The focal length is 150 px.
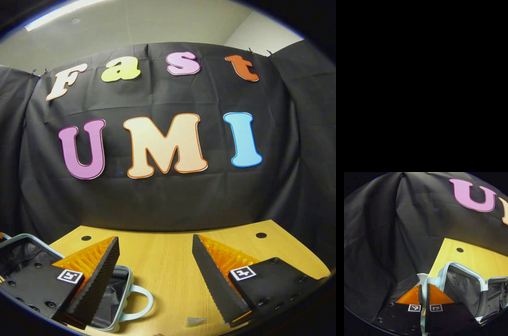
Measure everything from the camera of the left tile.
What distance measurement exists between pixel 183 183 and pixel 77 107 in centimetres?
68.6

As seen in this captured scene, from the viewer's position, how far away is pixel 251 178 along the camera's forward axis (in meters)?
0.64

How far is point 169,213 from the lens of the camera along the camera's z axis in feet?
2.15

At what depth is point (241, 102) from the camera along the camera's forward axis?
0.63m

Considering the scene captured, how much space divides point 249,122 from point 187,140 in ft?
1.12

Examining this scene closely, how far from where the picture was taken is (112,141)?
619mm

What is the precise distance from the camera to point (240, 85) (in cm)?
62.5

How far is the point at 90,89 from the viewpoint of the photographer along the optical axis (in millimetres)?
606

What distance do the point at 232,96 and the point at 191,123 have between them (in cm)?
30.3

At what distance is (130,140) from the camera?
0.62 meters

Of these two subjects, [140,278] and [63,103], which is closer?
[140,278]

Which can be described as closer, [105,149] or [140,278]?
[140,278]

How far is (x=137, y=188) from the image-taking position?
2.109ft

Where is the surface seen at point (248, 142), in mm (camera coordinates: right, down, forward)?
(393, -138, 636)

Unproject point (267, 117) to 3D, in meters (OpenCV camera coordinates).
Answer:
(0.542, -0.310, 0.625)

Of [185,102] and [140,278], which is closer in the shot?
[140,278]

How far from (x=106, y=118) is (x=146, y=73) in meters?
0.35

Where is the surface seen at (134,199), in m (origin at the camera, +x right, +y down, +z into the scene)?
(-0.150, 0.163, 0.647)

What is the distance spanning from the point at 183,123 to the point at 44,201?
2.939 ft

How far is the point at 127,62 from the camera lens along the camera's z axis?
24.05 inches

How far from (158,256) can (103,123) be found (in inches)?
26.62
